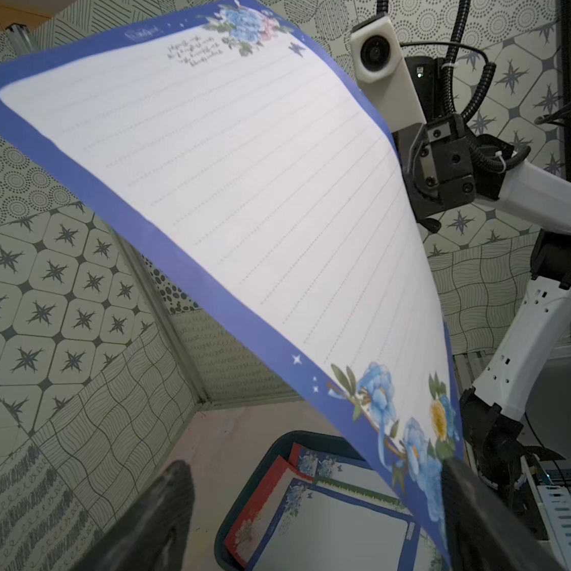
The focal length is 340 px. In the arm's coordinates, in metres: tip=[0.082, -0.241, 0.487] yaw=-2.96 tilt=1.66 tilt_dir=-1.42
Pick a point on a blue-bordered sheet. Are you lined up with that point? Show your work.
Blue-bordered sheet: at (195, 118)
Going straight down, the gripper lands: below the image
Gap right in the image ≈ -0.010 m
Gap up in the image ≈ 0.063 m
Image right, in the arm's axes = (cos(yaw), sin(yaw)) = (cos(-2.96), sin(-2.96)) = (-0.984, -0.181)
Image up, in the arm's axes = (-sin(yaw), cos(yaw)) = (0.181, -0.984)
Move = gap right × image right + gap up × image up = -0.010 × (-0.984, -0.181) + 0.063 × (0.181, -0.984) = (0.021, -0.060) m
Target = tip + move = (0.082, -0.241) + (0.021, -0.060) = (0.103, -0.301) m
Distance to move = √(0.021² + (-0.060)²) = 0.064 m
Lined up (within 0.02 m)? 0.064 ≥ 0.02, so no
